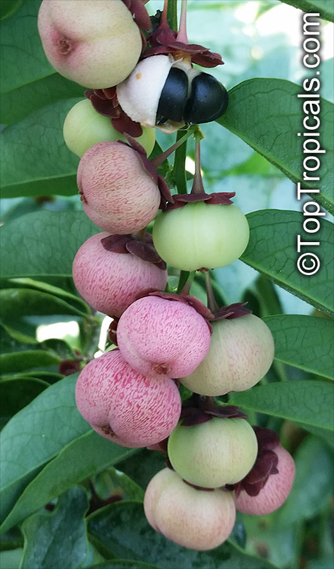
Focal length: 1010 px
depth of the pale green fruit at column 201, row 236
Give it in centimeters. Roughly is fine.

About 16 cm

